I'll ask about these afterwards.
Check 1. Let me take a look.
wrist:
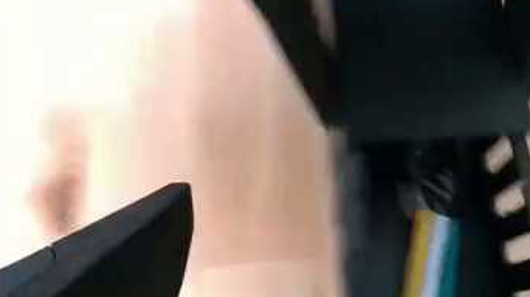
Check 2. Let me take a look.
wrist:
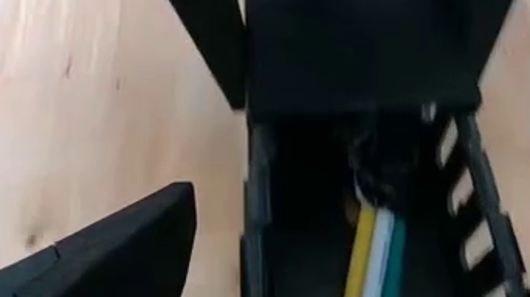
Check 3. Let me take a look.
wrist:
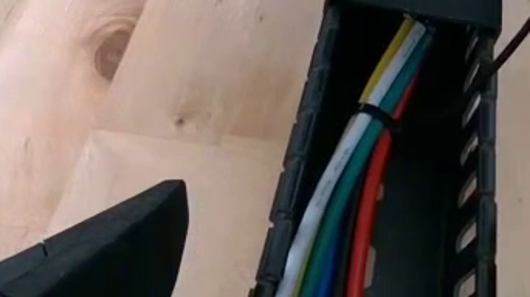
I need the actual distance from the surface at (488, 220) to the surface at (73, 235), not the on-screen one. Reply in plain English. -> About 8.8 centimeters.
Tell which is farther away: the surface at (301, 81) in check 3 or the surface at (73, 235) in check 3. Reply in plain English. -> It would be the surface at (301, 81) in check 3.
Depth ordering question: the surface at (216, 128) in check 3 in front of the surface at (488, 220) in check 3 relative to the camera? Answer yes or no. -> no
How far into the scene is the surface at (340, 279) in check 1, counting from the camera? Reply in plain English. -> 17.0 centimeters.
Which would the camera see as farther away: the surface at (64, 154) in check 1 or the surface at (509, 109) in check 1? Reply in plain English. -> The surface at (64, 154) in check 1 is further away.
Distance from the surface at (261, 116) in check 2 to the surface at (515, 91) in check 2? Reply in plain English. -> That's roughly 9.8 centimeters.
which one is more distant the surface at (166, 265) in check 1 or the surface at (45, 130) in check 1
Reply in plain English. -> That would be the surface at (45, 130) in check 1.
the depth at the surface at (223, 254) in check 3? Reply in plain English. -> About 15.4 centimeters.
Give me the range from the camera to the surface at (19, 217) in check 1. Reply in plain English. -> 19.5 centimeters, roughly.
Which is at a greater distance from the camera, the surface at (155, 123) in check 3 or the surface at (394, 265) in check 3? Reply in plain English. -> The surface at (155, 123) in check 3, by depth.
